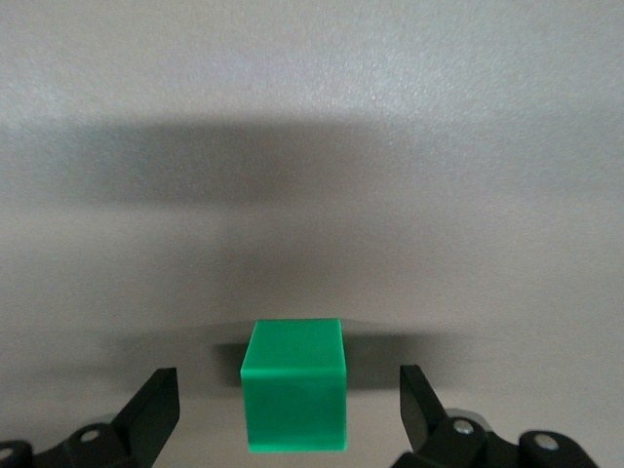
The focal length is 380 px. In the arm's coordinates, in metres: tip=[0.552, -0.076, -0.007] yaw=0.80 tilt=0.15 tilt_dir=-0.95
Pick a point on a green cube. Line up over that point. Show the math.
Green cube: at (293, 370)
Spot straight below the gripper: (289, 372)
Gap right in the image ≈ 0.005 m
Gap up in the image ≈ 0.024 m
Image right, in the arm's axes = (cos(yaw), sin(yaw)) = (cos(0.80), sin(0.80)) = (0.697, 0.717)
Image up, in the arm's axes = (-sin(yaw), cos(yaw)) = (-0.717, 0.697)
Move = gap right × image right + gap up × image up = 0.005 × (0.697, 0.717) + 0.024 × (-0.717, 0.697) = (-0.014, 0.020) m
Goal = tip + move = (0.552, -0.076) + (-0.014, 0.020) = (0.538, -0.056) m
Length of the move = √((-0.014)² + 0.020²) = 0.024 m
Already lined up (within 0.02 m)? 0.024 ≥ 0.02, so no
